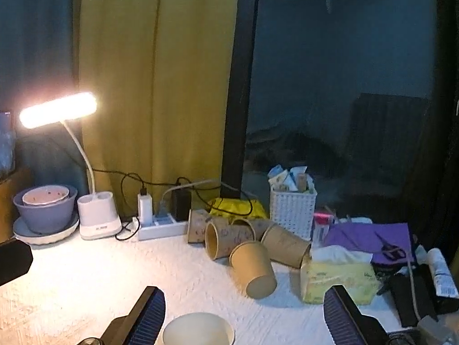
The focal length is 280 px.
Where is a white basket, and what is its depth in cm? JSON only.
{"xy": [292, 210], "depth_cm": 60.9}
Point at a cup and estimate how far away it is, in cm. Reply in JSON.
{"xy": [196, 341], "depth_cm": 28.8}
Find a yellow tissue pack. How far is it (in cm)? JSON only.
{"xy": [360, 279], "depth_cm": 41.0}
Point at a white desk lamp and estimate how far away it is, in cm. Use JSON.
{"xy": [98, 211], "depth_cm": 58.8}
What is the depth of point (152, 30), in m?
0.492
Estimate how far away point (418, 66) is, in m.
0.828
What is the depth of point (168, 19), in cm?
45.8
